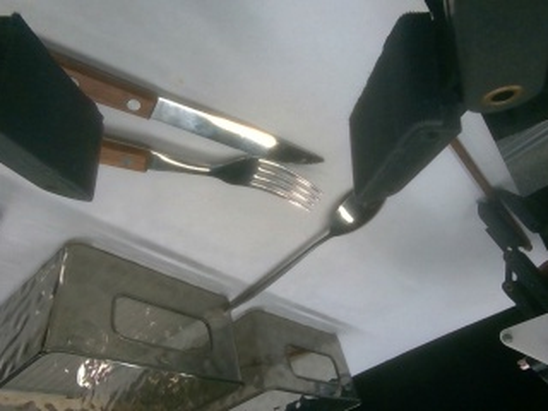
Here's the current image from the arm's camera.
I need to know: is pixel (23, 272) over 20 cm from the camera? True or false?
true
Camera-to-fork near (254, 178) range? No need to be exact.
approximately 23 cm
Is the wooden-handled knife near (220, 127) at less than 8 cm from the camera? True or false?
false
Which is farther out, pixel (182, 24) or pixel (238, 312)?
pixel (238, 312)
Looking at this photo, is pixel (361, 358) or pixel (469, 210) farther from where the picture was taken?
pixel (361, 358)
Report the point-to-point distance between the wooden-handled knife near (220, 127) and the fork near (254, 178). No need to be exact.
approximately 4 cm
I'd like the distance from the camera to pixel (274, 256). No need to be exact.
approximately 30 cm
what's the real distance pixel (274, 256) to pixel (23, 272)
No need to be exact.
approximately 18 cm
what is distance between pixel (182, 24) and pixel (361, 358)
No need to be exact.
approximately 49 cm
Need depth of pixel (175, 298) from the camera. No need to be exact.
approximately 28 cm
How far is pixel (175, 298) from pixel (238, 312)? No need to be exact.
approximately 10 cm
